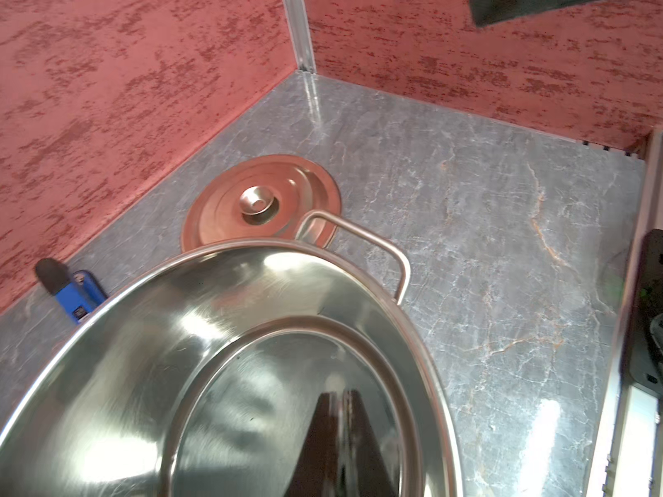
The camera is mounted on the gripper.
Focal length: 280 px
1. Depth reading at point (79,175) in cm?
47.5 cm
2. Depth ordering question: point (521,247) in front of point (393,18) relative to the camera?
Yep
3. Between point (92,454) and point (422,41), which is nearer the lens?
Point (92,454)
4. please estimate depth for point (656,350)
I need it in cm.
27.4 cm
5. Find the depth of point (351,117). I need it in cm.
57.1 cm
